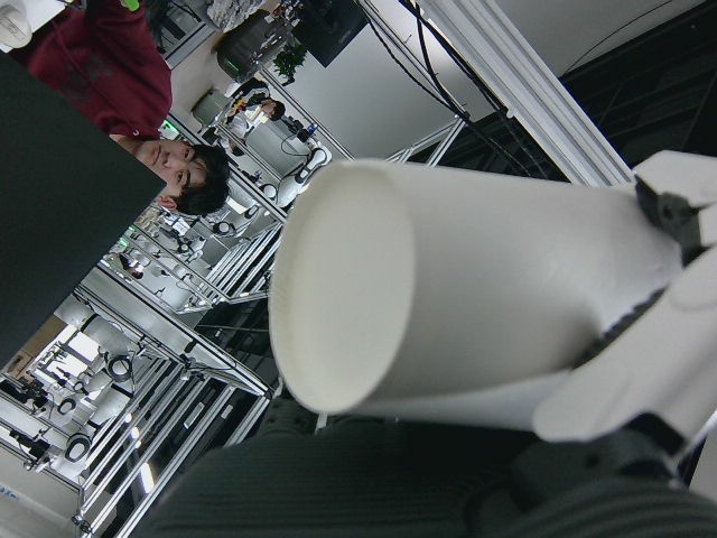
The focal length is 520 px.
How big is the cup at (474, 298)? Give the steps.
True span ~ 8.0 cm
Endpoints: (272, 279), (623, 313)
Span in pixels = sqrt((623 - 272)**2 + (313 - 279)**2) = 353 px
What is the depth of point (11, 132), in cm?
49.1
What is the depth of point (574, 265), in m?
0.11
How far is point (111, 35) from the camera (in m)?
1.26
